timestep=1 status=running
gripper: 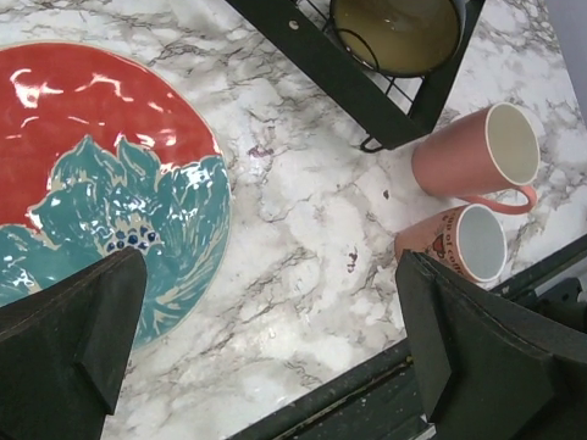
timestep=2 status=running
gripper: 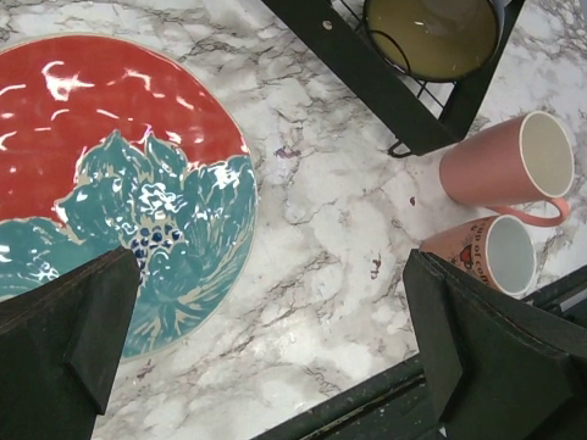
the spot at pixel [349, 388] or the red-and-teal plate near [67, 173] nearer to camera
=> Depth-wise, of the spot at pixel [349, 388] and the red-and-teal plate near [67, 173], the nearer is the red-and-teal plate near [67, 173].
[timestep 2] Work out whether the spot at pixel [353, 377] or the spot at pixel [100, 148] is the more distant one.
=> Seen from the camera, of the spot at pixel [353, 377] and the spot at pixel [100, 148] the further one is the spot at pixel [353, 377].
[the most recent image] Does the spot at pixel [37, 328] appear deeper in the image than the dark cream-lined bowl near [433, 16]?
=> no
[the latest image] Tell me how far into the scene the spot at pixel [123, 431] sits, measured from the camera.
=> The spot at pixel [123, 431] is at a depth of 12.6 inches.
